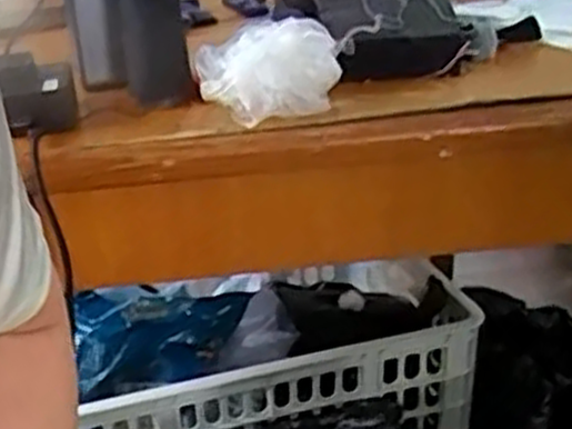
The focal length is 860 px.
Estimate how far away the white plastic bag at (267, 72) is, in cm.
61.2
